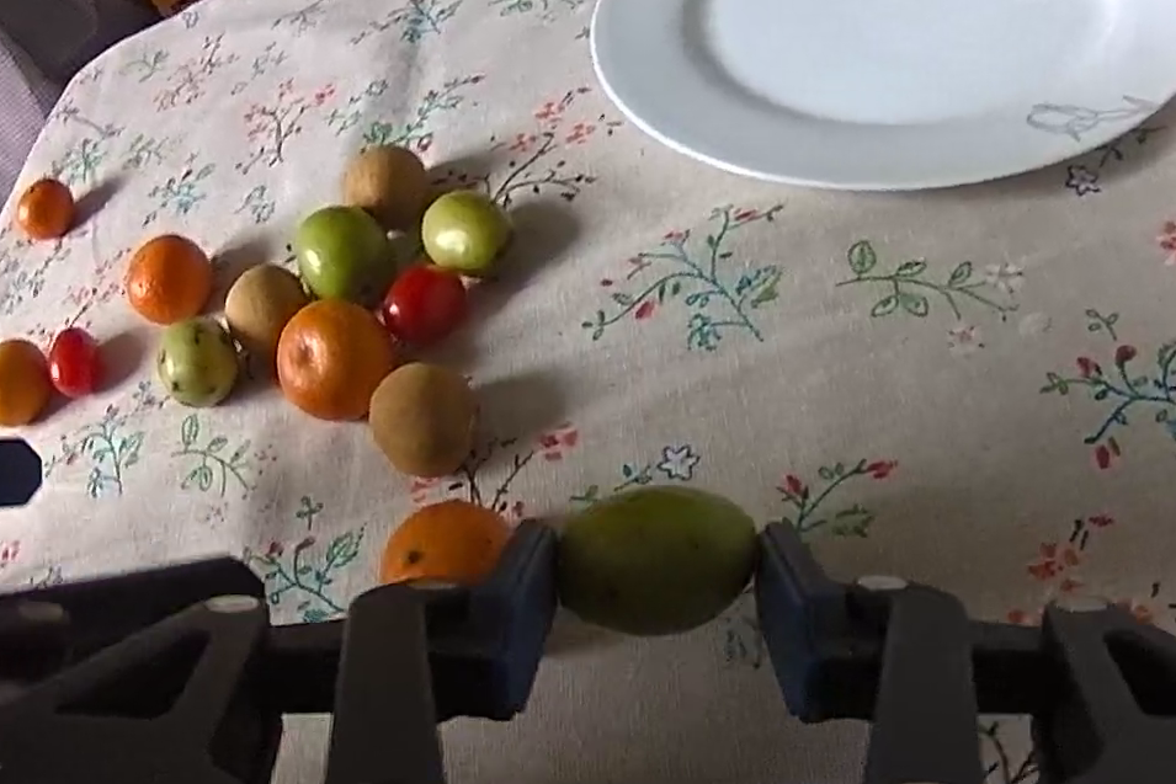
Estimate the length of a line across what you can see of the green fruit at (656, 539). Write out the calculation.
Actual size ≈ 2.3 cm
Endpoints: (656, 488), (656, 634)
Apparent size = 634 - 488 = 146 px
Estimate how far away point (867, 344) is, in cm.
21.2
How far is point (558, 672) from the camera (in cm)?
18.1
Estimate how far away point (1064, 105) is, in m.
0.228
